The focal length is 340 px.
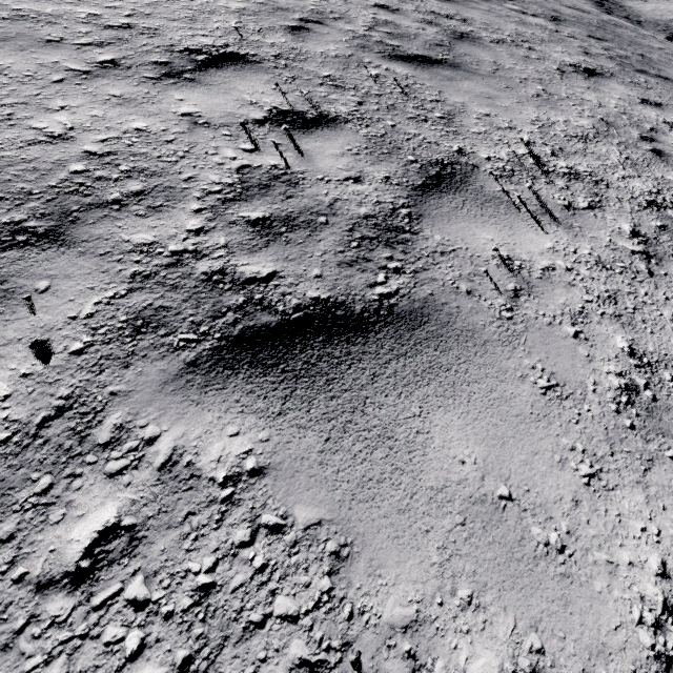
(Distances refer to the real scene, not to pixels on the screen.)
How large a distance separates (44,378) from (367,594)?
4.09 feet

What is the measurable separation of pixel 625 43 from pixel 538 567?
40.2 ft

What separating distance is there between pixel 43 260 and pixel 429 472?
1766 mm

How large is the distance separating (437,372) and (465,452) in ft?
1.11

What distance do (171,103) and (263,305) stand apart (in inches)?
72.6

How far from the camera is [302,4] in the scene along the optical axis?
417cm

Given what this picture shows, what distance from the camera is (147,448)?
1.08 m

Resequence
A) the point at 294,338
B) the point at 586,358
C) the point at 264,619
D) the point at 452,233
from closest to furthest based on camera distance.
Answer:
the point at 264,619, the point at 294,338, the point at 586,358, the point at 452,233

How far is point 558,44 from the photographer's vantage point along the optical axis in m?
6.01

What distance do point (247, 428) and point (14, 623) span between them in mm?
699

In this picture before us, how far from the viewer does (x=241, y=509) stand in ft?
3.37

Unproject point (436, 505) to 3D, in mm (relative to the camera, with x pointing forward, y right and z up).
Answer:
(1131, 337, -567)

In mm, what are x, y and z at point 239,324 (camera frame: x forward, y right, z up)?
(1405, -406, 51)

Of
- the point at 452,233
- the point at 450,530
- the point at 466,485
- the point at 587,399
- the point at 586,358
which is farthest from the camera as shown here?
the point at 452,233

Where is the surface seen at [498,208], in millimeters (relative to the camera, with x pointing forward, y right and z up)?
(2340, 1130, 888)

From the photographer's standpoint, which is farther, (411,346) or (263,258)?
(263,258)

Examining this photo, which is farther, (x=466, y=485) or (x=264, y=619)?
(x=466, y=485)

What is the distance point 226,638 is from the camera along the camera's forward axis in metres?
0.86

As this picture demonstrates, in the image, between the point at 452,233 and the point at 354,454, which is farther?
the point at 452,233

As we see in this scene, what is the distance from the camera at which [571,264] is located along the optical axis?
2.10m

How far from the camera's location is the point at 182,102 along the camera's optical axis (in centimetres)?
232

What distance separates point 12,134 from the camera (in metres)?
1.85

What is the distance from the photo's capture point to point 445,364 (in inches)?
58.2
